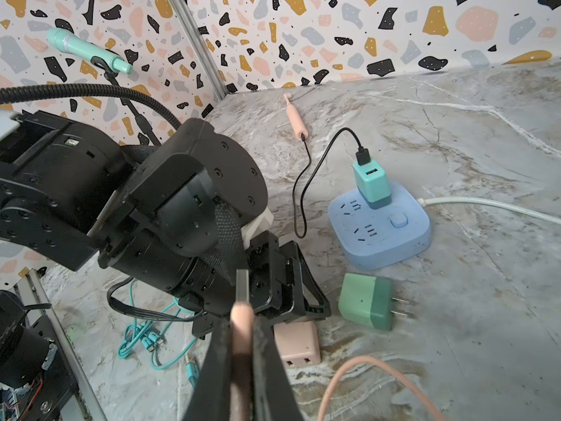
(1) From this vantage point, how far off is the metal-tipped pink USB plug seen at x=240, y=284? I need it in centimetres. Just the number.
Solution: 10.8
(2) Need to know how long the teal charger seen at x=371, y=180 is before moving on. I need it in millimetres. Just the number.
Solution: 52
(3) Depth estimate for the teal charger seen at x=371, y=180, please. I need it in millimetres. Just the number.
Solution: 316
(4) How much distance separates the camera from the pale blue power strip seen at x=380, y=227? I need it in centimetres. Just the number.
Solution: 32.0
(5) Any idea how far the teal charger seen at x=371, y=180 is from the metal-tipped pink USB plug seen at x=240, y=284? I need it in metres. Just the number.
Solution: 0.256
